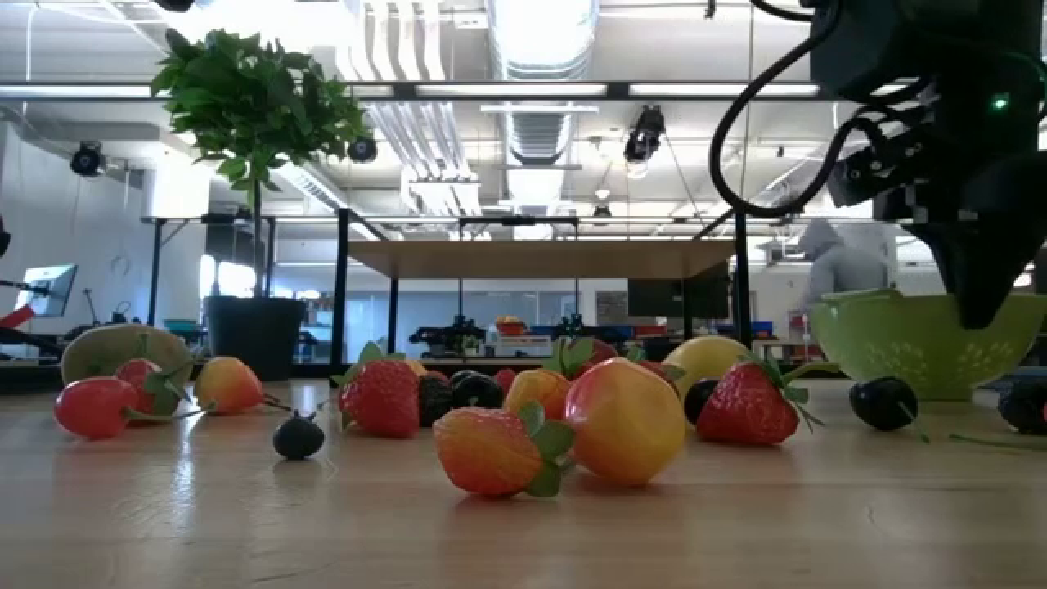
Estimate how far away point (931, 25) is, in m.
0.29
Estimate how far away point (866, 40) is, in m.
0.29
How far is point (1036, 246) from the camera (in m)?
0.31
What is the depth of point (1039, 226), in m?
0.31
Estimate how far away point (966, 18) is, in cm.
29.1
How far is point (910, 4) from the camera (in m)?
0.28
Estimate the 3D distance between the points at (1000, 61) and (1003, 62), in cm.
0.2
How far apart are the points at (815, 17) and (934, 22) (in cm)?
6.1
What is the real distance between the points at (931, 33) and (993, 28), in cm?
4.9
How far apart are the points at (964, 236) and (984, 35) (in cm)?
11.5
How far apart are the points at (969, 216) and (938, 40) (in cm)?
10.3
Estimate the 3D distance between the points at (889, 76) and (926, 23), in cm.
3.2
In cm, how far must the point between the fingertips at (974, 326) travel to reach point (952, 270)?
3.8
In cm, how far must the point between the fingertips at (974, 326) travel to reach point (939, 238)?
6.0
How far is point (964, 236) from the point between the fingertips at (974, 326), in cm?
6.5
